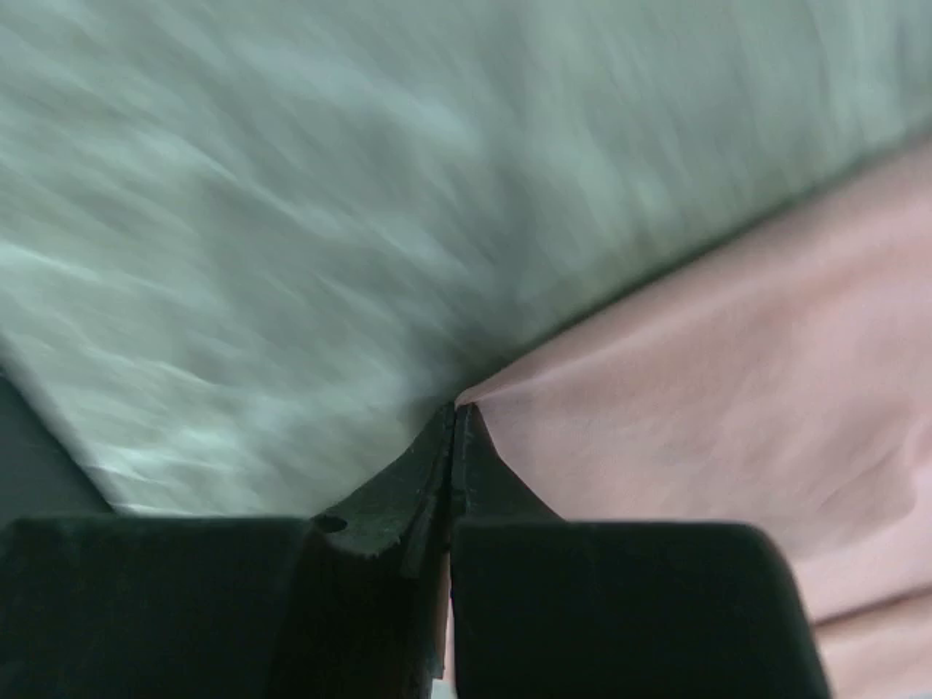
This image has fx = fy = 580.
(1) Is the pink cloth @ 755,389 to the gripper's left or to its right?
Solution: Right, judging by the image.
